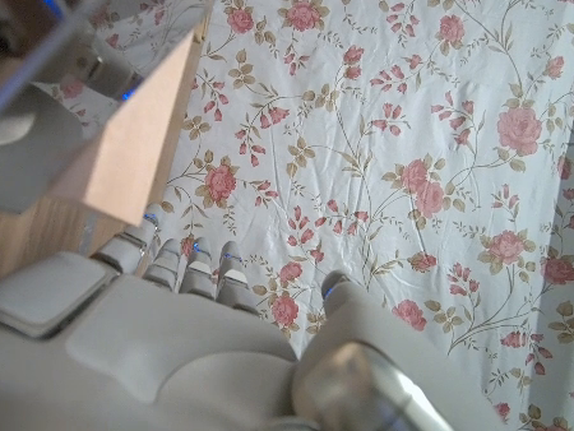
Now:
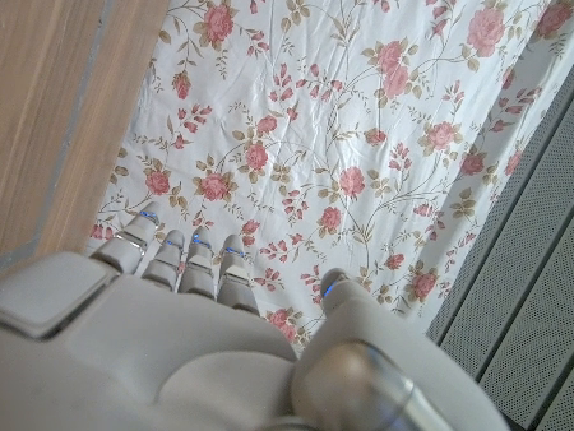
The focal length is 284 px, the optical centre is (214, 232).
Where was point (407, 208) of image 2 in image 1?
[492, 340]
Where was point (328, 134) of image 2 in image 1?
[365, 269]
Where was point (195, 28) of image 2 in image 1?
[198, 192]
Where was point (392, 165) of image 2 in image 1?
[454, 290]
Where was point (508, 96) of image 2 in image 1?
[573, 186]
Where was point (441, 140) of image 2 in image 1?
[509, 252]
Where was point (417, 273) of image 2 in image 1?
[536, 425]
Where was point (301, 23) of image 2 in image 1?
[308, 164]
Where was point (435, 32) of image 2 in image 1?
[460, 142]
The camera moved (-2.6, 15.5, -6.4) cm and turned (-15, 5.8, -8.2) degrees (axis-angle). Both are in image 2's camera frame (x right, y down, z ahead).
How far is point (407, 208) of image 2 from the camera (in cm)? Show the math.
Match in image 1: (492, 340)
Lens distortion: small, but non-square pixels can throw off triangulation
Depth ≈ 67.4 cm
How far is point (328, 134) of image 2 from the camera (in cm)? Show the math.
Match in image 1: (365, 269)
Lens distortion: small, but non-square pixels can throw off triangulation
Depth ≈ 62.0 cm
